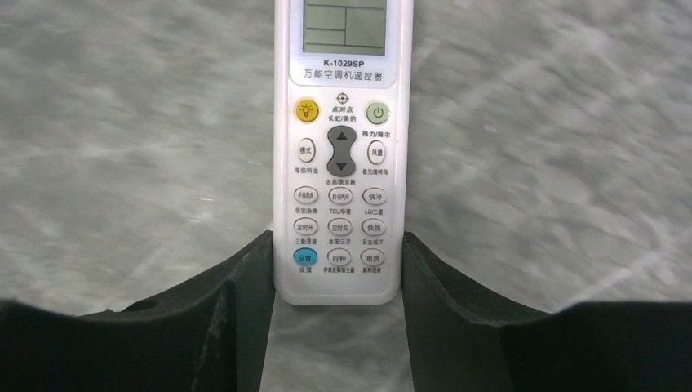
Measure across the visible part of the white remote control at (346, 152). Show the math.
Actual span ≈ 4.9 cm
Opposite edges: (274, 152), (407, 153)
Apparent span = √((407 - 274)² + (153 - 152)²) = 133 px
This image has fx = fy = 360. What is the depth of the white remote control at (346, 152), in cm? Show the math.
Depth = focal length · actual span / apparent span = 360 · 4.9 / 133 = 13.3 cm
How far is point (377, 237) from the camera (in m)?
0.135
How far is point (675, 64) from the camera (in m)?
0.152
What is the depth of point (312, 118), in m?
0.129
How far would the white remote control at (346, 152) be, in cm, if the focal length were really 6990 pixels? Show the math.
Depth = focal length · actual span / apparent span = 6990 · 4.9 / 133 = 257.5 cm
